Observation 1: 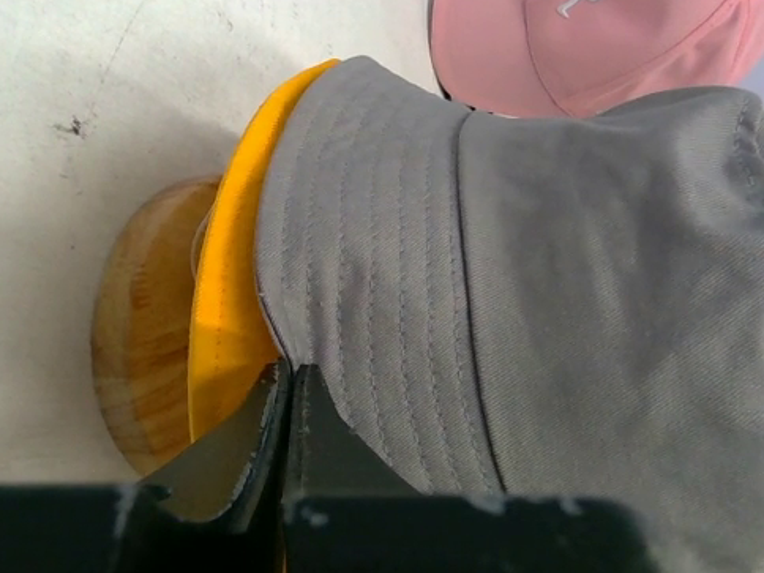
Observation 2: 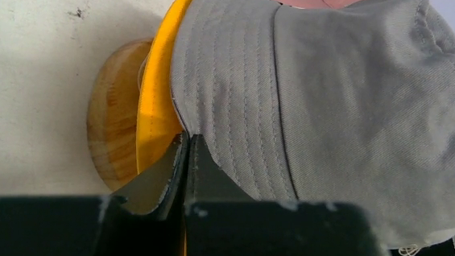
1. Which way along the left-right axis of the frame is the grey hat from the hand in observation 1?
Right.
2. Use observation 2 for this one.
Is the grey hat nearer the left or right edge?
Right.
